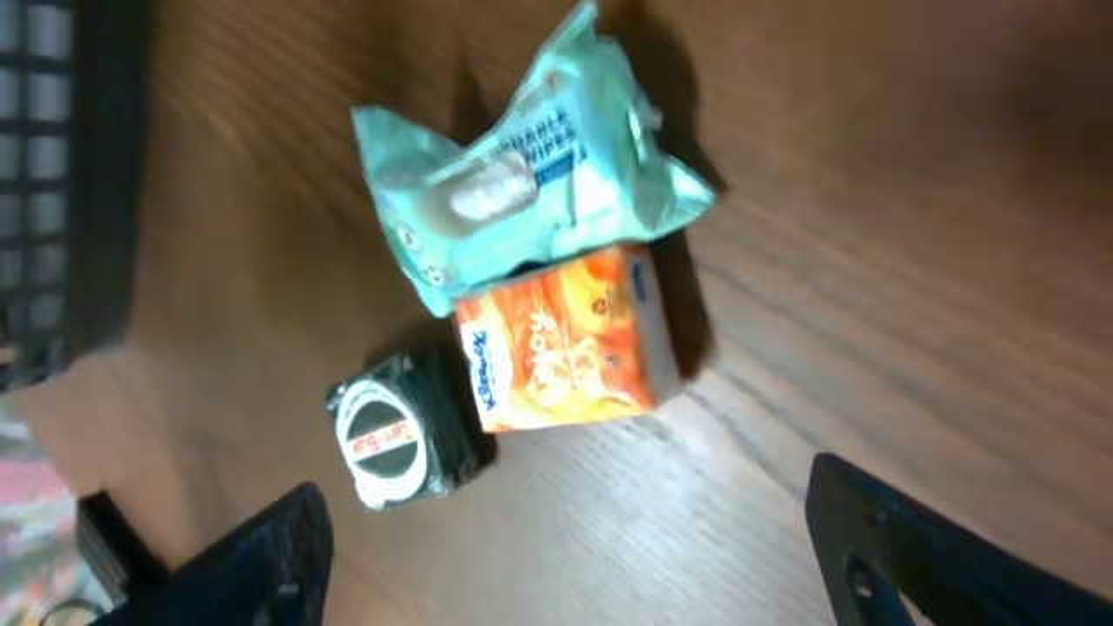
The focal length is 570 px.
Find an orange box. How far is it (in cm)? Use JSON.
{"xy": [566, 355], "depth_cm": 18.5}
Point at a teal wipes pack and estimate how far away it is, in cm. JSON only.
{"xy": [520, 174], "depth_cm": 18.1}
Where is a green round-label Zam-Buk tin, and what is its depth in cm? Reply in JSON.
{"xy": [399, 442], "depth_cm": 24.6}
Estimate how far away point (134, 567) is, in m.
0.49
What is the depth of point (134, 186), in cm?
39.0
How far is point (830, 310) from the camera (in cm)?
16.8
